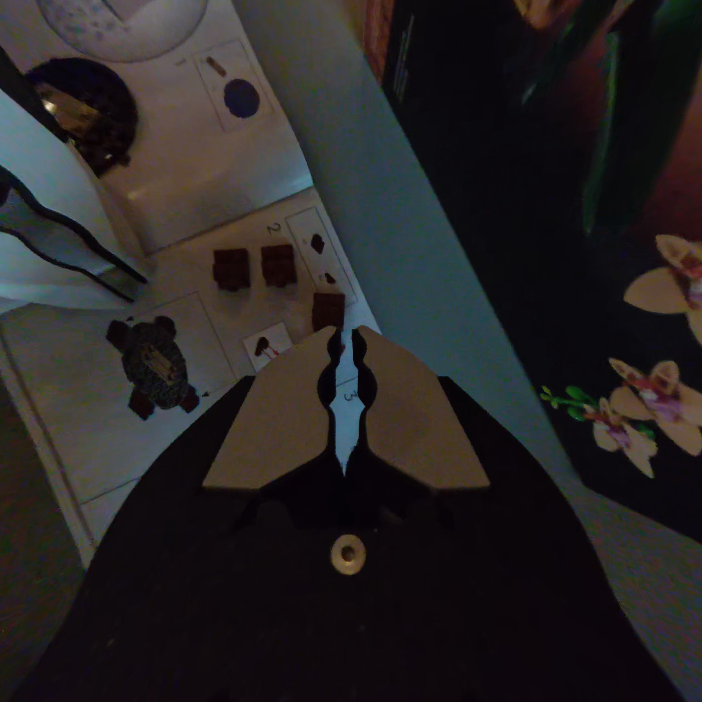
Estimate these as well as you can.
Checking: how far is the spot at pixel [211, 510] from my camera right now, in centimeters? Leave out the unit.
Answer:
5.9
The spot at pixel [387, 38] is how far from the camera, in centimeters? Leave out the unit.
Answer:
13.6
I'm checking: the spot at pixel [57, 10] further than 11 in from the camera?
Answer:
No
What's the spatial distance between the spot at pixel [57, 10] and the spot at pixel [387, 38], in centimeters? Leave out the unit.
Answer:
17.3
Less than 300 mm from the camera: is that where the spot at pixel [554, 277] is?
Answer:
Yes
